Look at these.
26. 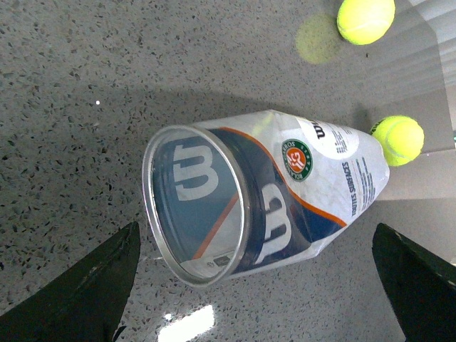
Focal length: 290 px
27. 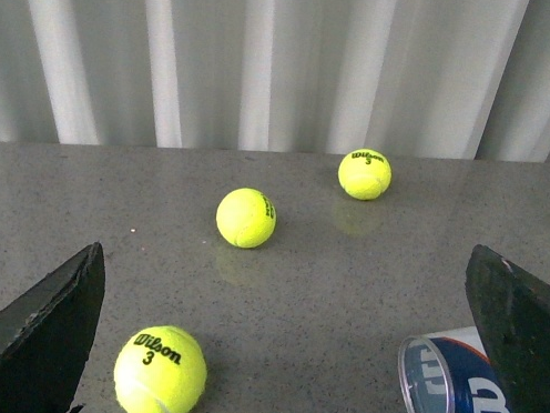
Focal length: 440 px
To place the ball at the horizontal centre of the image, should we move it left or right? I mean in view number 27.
right

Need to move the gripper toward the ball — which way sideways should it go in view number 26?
right

